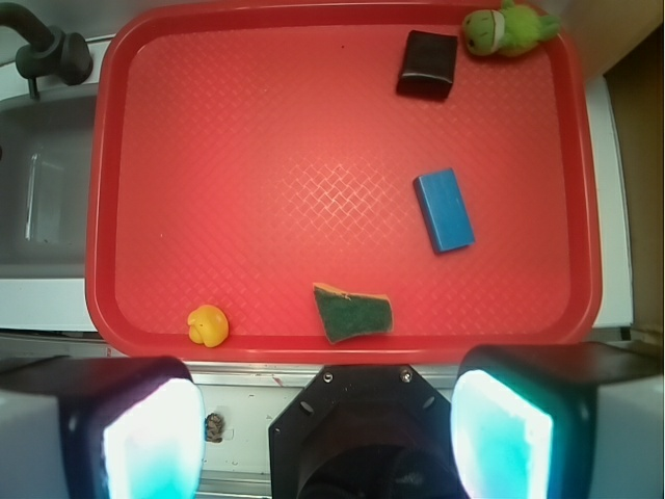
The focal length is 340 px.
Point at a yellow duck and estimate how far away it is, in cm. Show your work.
Position in the image: (208, 325)
Opposite edges: (208, 305), (208, 347)
Size in the image = 347 - 305 = 42 px
Actual size ≈ 3.3 cm
Depth = focal length * actual size / size in the image = 340 * 3.3 / 42 = 26.7 cm
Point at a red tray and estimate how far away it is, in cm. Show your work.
Position in the image: (582, 208)
Opposite edges: (90, 181), (593, 181)
Size in the image = 593 - 90 = 503 px
Actual size ≈ 42.6 cm
Depth = focal length * actual size / size in the image = 340 * 42.6 / 503 = 28.8 cm
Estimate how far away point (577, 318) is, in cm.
26.1
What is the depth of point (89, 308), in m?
0.278
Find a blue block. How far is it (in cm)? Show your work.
Position in the image: (445, 210)
Opposite edges: (432, 173), (456, 249)
Size in the image = sqrt((456 - 432)^2 + (249 - 173)^2) = 80 px
Actual size ≈ 6.4 cm
Depth = focal length * actual size / size in the image = 340 * 6.4 / 80 = 27.2 cm
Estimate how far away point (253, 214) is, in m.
0.293
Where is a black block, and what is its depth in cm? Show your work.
Position in the image: (427, 64)
Opposite edges: (423, 97), (432, 34)
Size in the image = sqrt((432 - 423)^2 + (97 - 34)^2) = 64 px
Actual size ≈ 5.3 cm
Depth = focal length * actual size / size in the image = 340 * 5.3 / 64 = 28.2 cm
